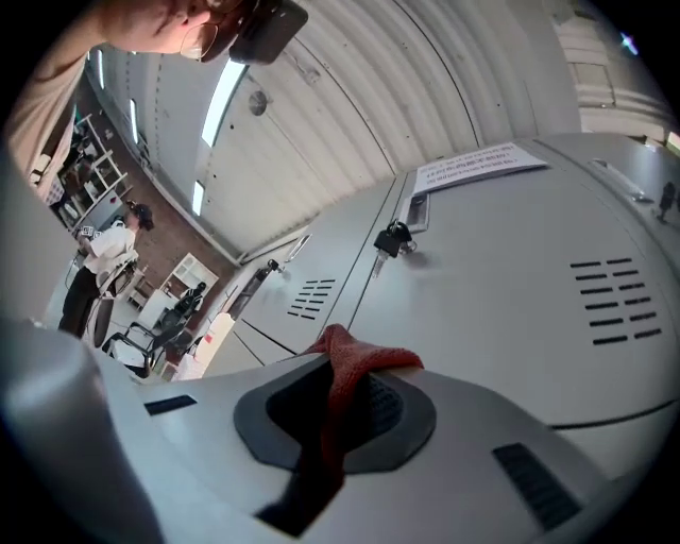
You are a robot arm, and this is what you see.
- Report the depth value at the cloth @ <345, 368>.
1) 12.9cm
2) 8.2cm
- 2) 8.2cm
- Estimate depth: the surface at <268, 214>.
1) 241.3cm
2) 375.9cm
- 1) 241.3cm
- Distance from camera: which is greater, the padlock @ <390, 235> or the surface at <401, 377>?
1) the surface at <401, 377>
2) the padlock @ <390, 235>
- 2) the padlock @ <390, 235>
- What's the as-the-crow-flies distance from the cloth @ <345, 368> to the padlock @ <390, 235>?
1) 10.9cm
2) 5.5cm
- 1) 10.9cm
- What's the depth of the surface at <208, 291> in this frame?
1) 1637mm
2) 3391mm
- 2) 3391mm
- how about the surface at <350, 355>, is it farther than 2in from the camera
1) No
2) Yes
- 2) Yes
